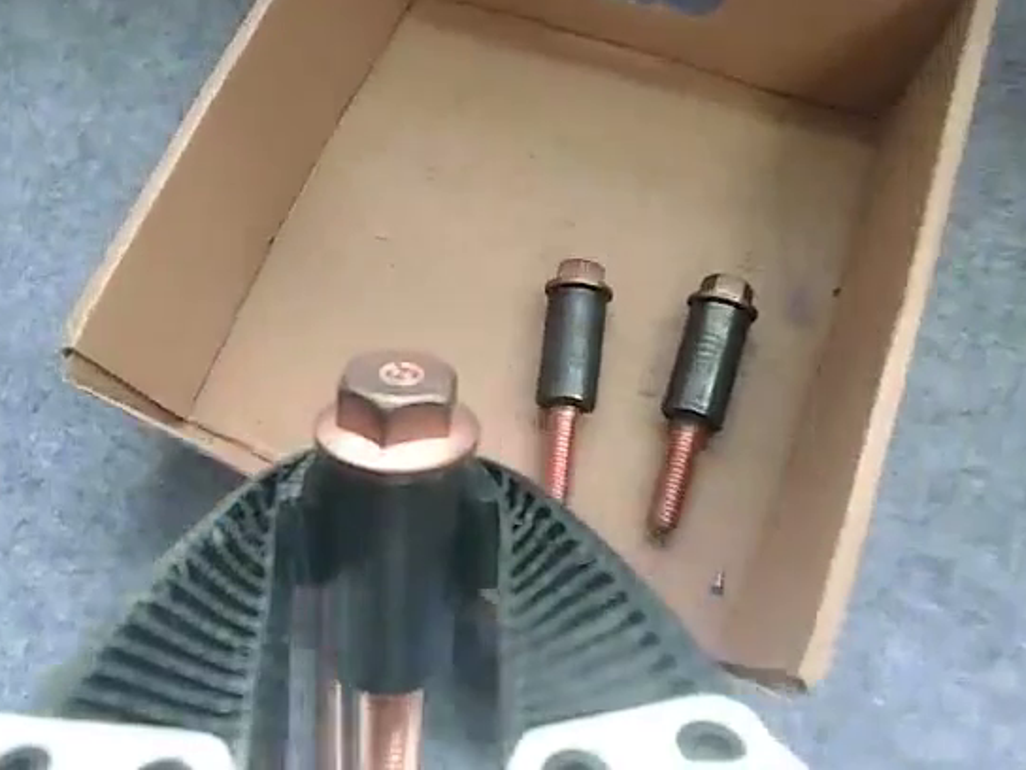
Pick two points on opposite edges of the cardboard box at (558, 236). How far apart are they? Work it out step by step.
Physical size ≈ 19.6 cm
Edges: (177, 132), (916, 334)
Apparent size = sqrt((916 - 177)^2 + (334 - 132)^2) = 766 px
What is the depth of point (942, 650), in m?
0.228
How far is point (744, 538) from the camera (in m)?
0.241
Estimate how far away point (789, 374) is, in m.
0.259
